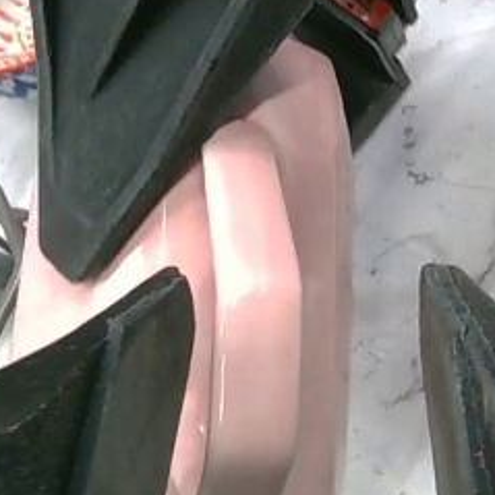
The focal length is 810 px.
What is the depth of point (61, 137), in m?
0.164
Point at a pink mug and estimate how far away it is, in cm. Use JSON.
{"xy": [249, 224], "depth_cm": 14.3}
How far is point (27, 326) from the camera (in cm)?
17.1
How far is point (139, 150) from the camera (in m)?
0.159
